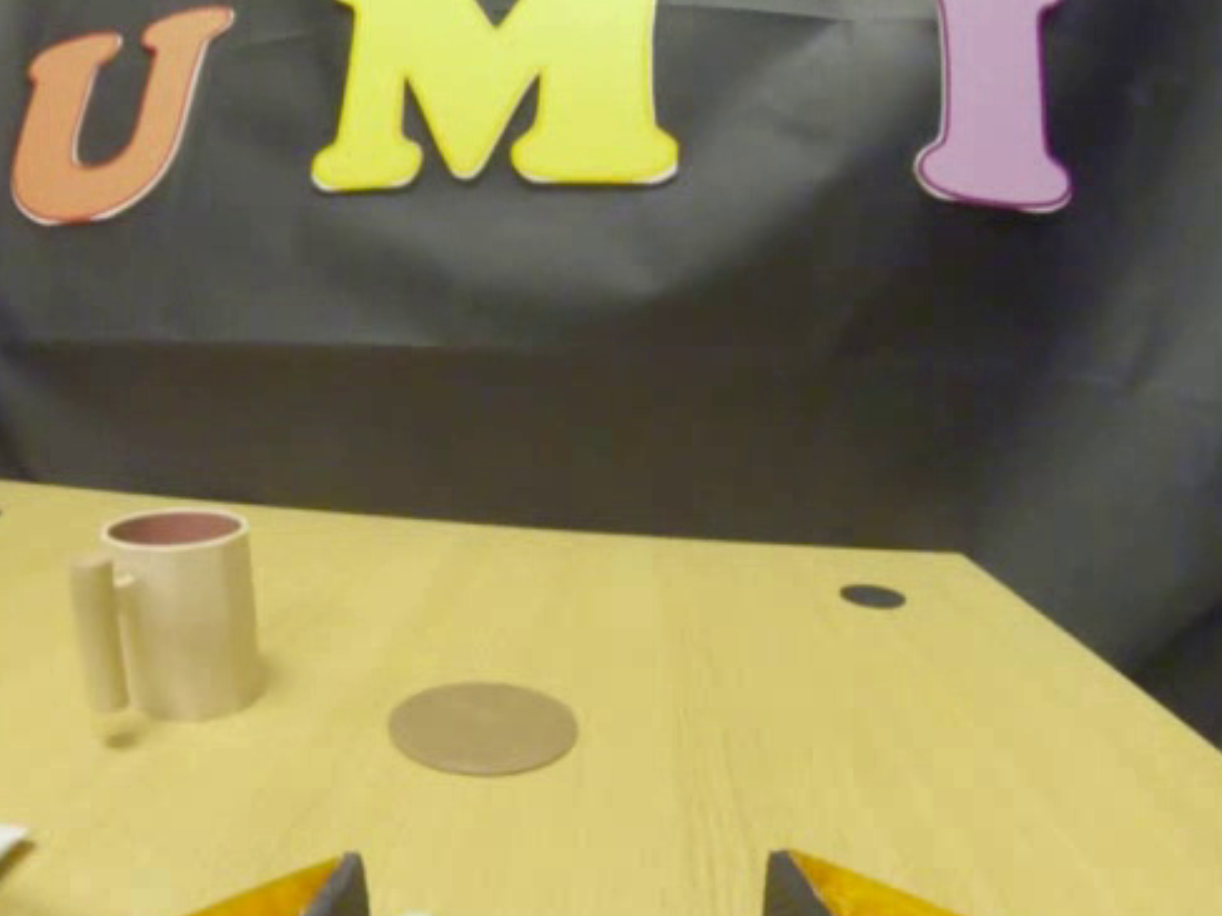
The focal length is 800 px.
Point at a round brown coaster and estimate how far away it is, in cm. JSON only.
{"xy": [480, 726], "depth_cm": 34.7}
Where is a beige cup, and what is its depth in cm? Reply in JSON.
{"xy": [176, 611], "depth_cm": 31.4}
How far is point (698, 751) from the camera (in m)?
0.34
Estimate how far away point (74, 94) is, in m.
0.73
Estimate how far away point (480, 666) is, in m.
0.41
